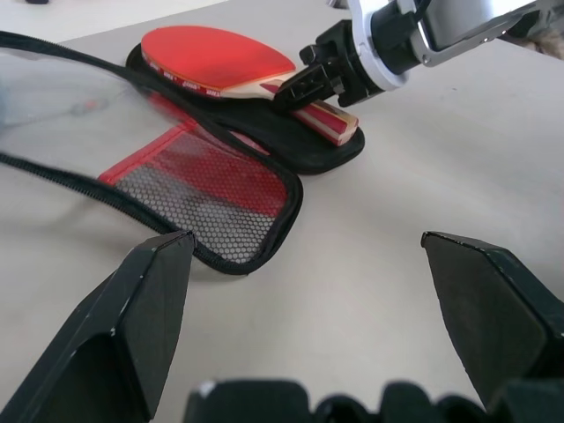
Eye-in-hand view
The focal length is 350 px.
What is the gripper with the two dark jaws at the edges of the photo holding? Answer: Nothing, its jaws are empty.
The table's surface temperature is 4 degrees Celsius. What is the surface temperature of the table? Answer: 4 degrees Celsius.
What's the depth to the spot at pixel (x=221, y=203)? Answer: 218mm
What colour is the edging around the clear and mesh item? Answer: Black.
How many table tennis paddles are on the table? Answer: There is one table tennis paddle.
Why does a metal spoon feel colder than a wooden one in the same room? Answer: Metal conducts heat away from your hand faster than wood does.
